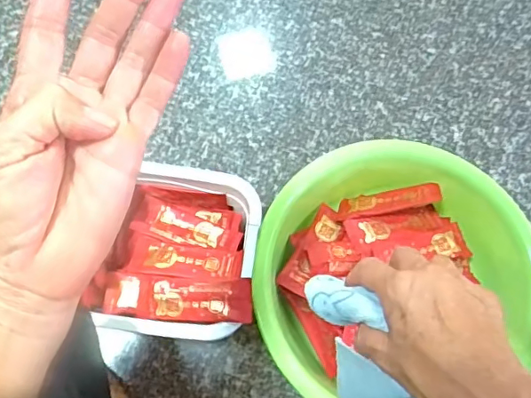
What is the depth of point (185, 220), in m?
0.634
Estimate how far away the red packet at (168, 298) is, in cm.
57.6
